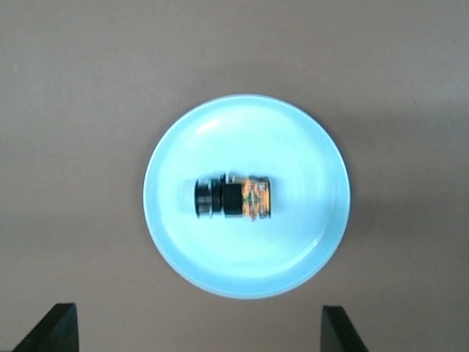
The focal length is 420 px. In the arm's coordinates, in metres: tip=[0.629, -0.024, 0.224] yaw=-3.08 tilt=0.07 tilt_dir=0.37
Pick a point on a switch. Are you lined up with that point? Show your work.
Switch: at (235, 199)
Spot straight below the gripper: (229, 217)
Gap right in the picture: about 0.006 m
Gap up in the picture: about 0.017 m
Picture right, in the arm's axes = (cos(yaw), sin(yaw)) = (cos(-3.08), sin(-3.08)) = (-0.998, -0.062)
Picture up, in the arm's axes = (-sin(yaw), cos(yaw)) = (0.062, -0.998)
Move = gap right * picture right + gap up * picture up = 0.006 * (-0.998, -0.062) + 0.017 * (0.062, -0.998) = (-0.005, -0.017) m
Target = tip + move = (0.629, -0.024) + (-0.005, -0.017) = (0.624, -0.041) m
Distance to move = sqrt((-0.005)^2 + (-0.017)^2) = 0.018 m
Lined up (within 0.02 m)? 0.018 < 0.02, so yes
